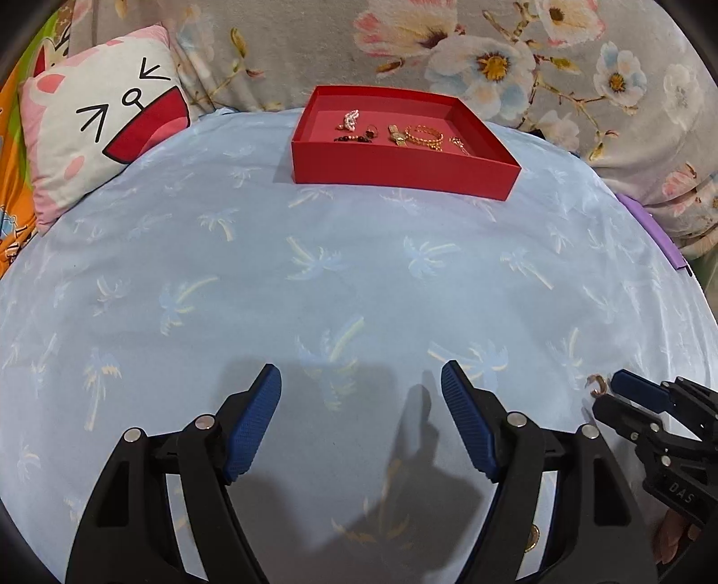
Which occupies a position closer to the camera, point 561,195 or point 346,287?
point 346,287

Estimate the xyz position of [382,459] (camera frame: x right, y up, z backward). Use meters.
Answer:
(0.010, -0.075, -0.107)

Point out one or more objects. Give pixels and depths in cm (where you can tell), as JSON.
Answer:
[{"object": "gold bracelet", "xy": [424, 135]}, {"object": "red tray", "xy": [395, 169], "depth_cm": 24.8}, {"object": "floral fabric", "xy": [494, 54]}]

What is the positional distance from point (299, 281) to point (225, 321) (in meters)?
0.053

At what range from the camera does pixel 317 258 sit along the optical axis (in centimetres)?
18.7

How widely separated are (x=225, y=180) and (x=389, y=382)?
26.6cm

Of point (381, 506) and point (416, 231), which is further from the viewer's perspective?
point (416, 231)

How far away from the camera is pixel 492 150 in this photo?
11.32 inches

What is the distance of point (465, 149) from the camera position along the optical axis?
0.339 metres

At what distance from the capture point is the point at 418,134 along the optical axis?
353 millimetres

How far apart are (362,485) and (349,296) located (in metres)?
0.107

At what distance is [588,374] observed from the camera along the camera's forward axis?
13.6 centimetres

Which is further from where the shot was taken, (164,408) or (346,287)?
(346,287)

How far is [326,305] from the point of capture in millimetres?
161

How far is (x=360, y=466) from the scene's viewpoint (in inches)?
4.11

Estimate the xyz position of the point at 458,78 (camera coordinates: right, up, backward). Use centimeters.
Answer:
(18.7, 40.2, -38.1)

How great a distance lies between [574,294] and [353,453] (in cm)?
21.8

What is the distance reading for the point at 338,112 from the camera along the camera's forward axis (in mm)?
388
